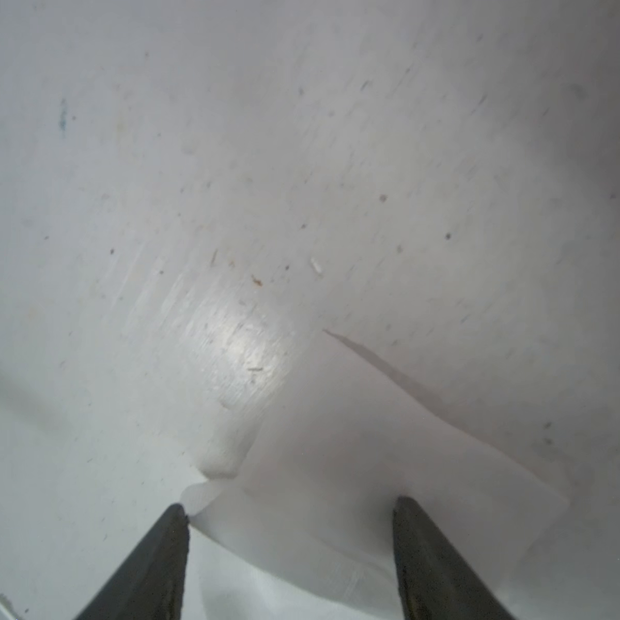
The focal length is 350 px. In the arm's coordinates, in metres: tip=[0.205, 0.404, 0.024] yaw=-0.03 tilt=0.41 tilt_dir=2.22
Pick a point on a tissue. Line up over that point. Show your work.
Tissue: at (366, 483)
Going straight down, the gripper lands at: (276, 499)
Error right in the picture ≈ 0.025 m
Error up in the picture ≈ 0.010 m
Picture right, in the arm's axes = (cos(yaw), sin(yaw)) = (cos(-0.03), sin(-0.03)) = (1.000, -0.030)
Picture up, in the arm's axes = (-sin(yaw), cos(yaw)) = (0.030, 1.000)
Move = error right · picture right + error up · picture up = 0.025 · (1.000, -0.030) + 0.010 · (0.030, 1.000) = (0.025, 0.009) m
Target = tip + move = (0.205, 0.404) + (0.025, 0.009) = (0.230, 0.413) m
Length of the move = √(0.025² + 0.009²) = 0.027 m
Lined up before moving (within 0.02 m)? 0.027 ≥ 0.02, so no
